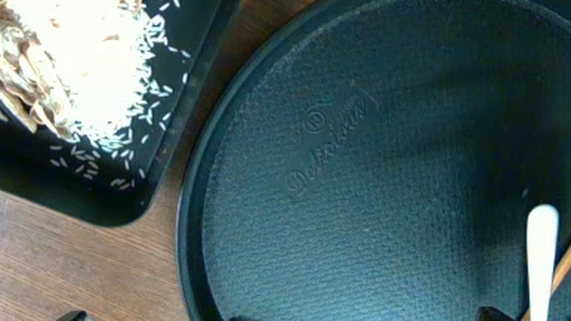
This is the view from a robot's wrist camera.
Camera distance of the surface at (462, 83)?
32.1 cm
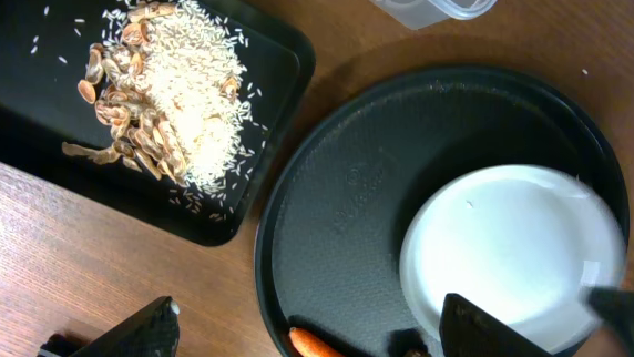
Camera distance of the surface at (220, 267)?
34.1 cm
